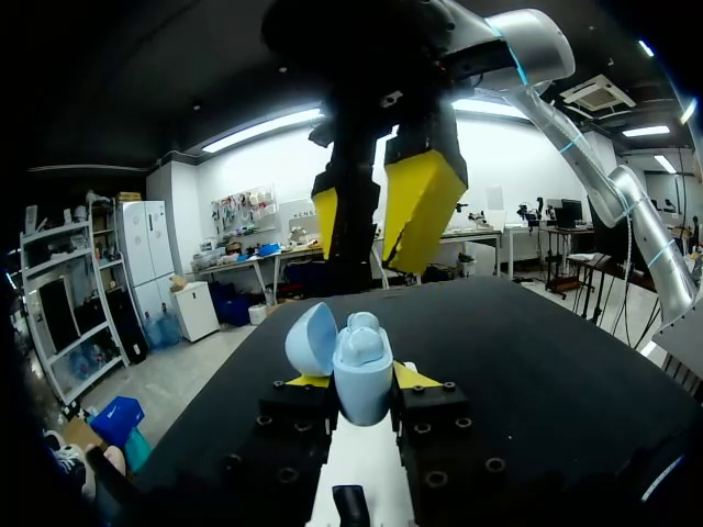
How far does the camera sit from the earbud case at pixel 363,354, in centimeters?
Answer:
It's about 8.8 cm away.
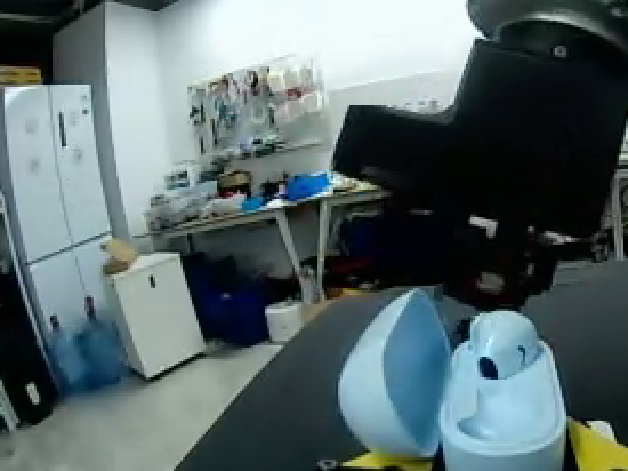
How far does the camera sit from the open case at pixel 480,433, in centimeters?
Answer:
It's about 8.4 cm away.
